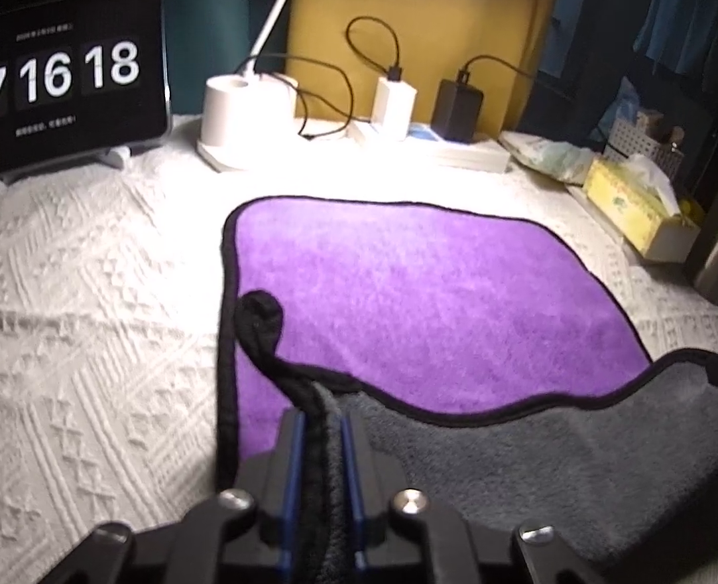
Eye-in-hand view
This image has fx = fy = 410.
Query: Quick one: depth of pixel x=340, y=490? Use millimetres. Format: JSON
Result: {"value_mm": 103}
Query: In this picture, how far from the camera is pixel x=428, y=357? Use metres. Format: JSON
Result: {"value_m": 0.21}
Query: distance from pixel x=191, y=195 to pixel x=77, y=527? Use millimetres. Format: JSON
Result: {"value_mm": 251}
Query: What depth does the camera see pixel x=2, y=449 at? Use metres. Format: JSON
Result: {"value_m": 0.12}
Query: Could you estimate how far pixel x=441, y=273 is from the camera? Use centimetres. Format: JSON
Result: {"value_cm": 27}
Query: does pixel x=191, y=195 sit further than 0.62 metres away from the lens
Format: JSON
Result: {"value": false}
